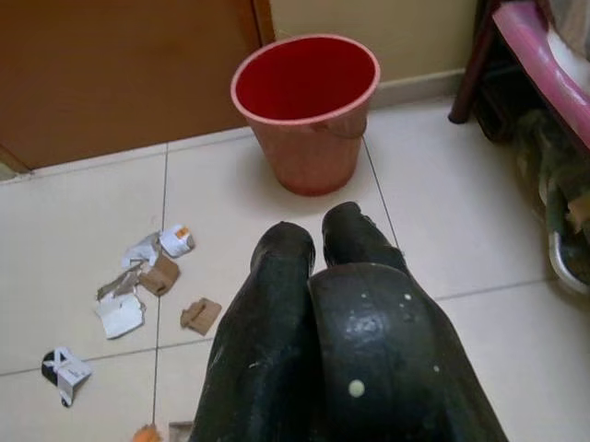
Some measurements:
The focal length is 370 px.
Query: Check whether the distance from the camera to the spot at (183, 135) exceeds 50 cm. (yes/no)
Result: Yes
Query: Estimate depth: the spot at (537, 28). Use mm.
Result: 632 mm
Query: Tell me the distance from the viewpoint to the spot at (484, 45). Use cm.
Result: 77 cm
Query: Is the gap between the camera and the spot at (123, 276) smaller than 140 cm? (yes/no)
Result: Yes
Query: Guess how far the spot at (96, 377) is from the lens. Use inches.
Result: 29 in
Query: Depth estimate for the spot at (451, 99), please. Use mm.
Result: 992 mm
